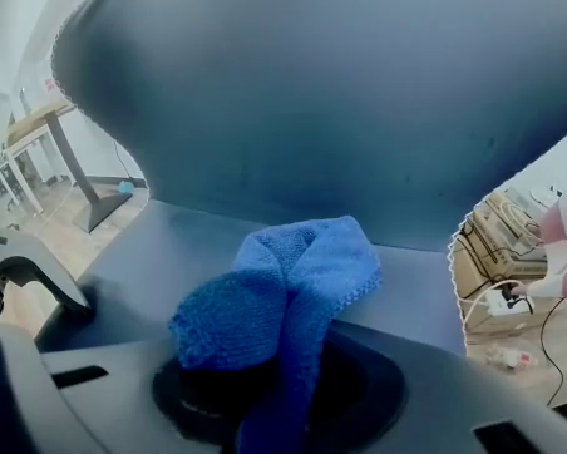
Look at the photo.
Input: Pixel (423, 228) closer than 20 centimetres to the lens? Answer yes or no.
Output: yes
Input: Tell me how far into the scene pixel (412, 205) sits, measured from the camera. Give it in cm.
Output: 13.2 centimetres
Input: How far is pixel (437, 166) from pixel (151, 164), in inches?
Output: 11.2 inches
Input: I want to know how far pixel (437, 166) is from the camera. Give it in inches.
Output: 4.2 inches
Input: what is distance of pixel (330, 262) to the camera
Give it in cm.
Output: 10.2 centimetres
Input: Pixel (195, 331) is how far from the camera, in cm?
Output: 6.5 centimetres
